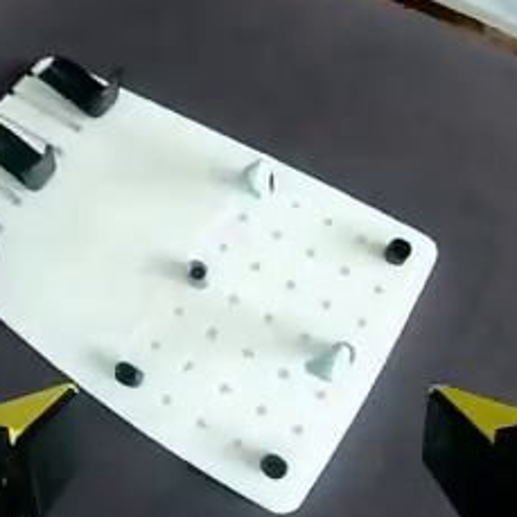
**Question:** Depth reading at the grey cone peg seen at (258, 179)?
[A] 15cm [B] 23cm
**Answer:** B

